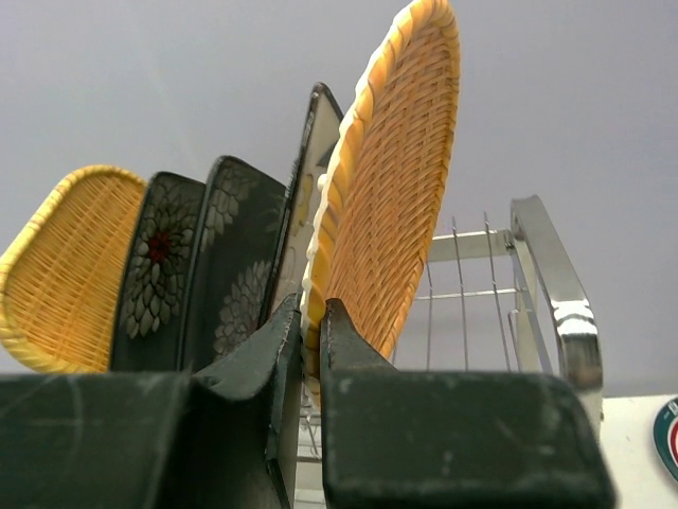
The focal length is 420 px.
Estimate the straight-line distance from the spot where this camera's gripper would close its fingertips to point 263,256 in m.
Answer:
0.241

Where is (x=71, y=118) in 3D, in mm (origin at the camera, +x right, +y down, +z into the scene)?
(-330, -178, 524)

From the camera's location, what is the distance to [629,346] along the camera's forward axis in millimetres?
584

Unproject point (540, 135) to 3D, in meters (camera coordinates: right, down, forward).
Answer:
(0.232, -0.136, 0.456)

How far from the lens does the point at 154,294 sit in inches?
12.79

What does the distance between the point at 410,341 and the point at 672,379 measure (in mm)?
378

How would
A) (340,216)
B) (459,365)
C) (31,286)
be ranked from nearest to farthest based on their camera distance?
1. (340,216)
2. (31,286)
3. (459,365)

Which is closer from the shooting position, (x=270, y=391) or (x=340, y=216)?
(x=270, y=391)

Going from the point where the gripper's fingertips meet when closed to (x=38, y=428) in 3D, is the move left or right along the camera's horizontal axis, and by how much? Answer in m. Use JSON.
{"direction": "left", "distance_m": 0.017}

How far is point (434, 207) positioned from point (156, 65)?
0.394 metres

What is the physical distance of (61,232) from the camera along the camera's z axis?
0.336 metres

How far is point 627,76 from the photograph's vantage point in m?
0.413

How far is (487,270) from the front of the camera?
22.03 inches

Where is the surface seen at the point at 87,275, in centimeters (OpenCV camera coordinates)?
(-21.0, 1.4, 35.6)

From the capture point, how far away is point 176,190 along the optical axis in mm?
313

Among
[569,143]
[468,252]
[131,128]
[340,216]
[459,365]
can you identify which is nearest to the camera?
[340,216]

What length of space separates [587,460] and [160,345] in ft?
1.146

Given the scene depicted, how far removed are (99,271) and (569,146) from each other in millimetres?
498

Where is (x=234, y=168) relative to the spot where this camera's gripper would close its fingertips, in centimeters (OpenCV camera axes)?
(-6.0, -7.8, 13.2)

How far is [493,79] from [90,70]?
46.1cm

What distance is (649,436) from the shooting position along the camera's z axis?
0.553m

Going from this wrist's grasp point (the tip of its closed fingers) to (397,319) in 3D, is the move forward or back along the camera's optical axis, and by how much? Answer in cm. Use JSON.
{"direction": "forward", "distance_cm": 9.1}

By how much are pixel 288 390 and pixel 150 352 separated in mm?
275

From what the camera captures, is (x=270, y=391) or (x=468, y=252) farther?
(x=468, y=252)

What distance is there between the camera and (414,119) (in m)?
0.191

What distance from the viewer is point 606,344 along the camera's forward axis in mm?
590

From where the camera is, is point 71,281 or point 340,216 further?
point 71,281
